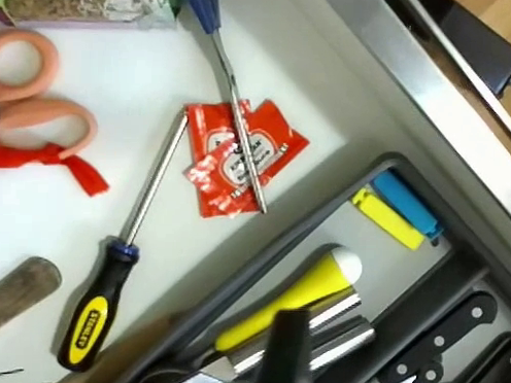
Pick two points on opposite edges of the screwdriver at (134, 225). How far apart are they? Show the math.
Real size ≈ 19.0 cm
Edges: (69, 368), (186, 113)
Size in pixels = √((186 - 69)² + (368 - 113)²) = 281 px
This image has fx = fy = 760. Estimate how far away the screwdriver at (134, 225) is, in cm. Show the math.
Distance from the camera = focal length · real size / size in pixels = 760 · 19.0 / 281 = 51.4 cm
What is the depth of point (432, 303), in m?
0.530
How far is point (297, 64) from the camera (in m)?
0.504
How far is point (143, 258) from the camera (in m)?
0.523
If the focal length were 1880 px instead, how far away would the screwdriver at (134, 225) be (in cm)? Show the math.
Distance from the camera = focal length · real size / size in pixels = 1880 · 19.0 / 281 = 127.1 cm
